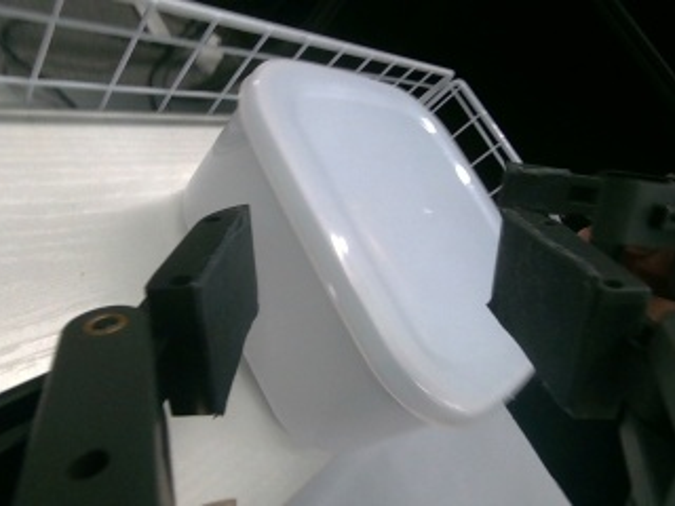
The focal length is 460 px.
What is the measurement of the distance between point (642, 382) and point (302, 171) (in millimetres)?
215

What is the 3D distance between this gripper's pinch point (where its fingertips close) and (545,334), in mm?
38

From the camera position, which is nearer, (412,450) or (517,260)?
(517,260)

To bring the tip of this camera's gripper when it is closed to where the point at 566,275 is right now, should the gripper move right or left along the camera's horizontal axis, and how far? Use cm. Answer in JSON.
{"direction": "right", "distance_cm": 3.1}

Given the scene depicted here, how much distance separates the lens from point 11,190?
0.307 metres

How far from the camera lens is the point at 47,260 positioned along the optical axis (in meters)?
0.302

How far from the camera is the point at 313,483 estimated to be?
356mm

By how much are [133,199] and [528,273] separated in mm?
337

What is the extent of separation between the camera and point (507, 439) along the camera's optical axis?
1.803ft

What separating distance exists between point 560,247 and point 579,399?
0.094 ft

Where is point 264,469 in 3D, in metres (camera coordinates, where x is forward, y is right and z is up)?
(0.340, -0.054, -0.161)

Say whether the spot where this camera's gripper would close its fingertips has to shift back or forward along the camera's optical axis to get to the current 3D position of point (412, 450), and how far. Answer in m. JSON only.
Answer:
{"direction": "forward", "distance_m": 0.329}

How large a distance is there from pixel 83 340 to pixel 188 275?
0.76 inches

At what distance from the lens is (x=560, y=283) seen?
8.7cm

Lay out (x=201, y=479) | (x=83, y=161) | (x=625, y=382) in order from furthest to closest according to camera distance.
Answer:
1. (x=83, y=161)
2. (x=201, y=479)
3. (x=625, y=382)

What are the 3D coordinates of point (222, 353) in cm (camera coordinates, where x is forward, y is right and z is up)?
(8.8, -2.2, -1.9)

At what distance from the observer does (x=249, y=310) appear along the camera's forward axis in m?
0.112

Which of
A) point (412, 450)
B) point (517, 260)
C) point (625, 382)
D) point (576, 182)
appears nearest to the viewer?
point (625, 382)

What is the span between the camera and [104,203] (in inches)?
13.62

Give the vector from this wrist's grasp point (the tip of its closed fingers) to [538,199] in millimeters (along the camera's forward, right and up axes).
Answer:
(124, 93, 35)

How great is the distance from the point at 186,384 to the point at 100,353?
0.78 inches

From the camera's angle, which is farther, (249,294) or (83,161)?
(83,161)

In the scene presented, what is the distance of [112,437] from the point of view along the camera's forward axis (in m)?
0.053

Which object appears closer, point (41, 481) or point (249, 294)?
point (41, 481)

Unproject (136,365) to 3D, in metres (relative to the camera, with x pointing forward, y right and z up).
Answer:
(0.065, -0.028, -0.016)

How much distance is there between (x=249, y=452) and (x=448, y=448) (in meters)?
0.235

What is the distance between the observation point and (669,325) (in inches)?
2.76
